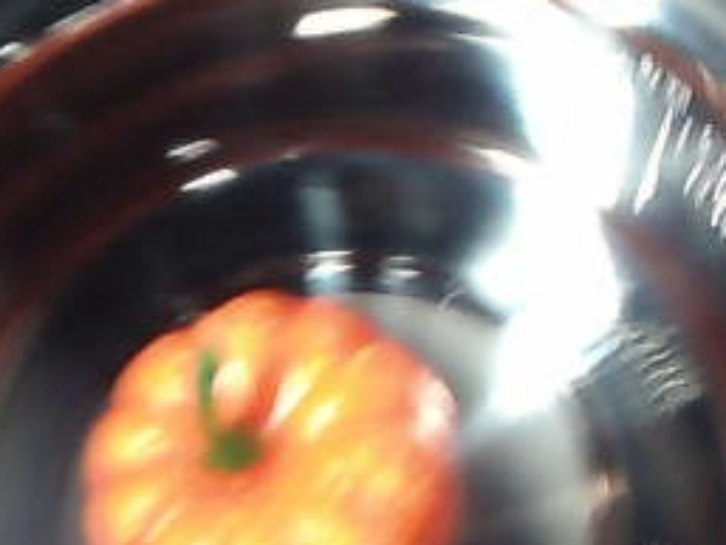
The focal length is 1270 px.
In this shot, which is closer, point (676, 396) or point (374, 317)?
point (676, 396)

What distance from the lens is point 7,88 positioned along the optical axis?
0.260 m

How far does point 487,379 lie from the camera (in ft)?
1.080

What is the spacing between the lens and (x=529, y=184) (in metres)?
0.295

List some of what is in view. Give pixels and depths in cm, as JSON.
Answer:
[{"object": "orange pumpkin", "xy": [272, 478], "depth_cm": 24.7}]

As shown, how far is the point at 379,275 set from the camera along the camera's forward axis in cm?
32.6

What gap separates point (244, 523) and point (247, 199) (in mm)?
90

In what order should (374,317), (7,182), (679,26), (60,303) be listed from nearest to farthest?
(679,26) < (7,182) < (60,303) < (374,317)

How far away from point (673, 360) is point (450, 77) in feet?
0.272

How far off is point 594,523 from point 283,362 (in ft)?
0.320

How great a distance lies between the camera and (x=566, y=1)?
24.8 cm

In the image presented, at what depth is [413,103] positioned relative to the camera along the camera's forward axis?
285mm

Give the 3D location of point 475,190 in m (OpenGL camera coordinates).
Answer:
(0.026, 0.019, -0.303)

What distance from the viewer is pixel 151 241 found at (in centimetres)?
30.2

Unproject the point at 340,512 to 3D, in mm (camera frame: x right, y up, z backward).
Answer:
(-4, -46, -244)

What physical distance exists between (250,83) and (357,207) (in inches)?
1.84

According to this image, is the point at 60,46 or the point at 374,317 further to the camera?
the point at 374,317

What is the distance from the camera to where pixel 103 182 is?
0.944 ft
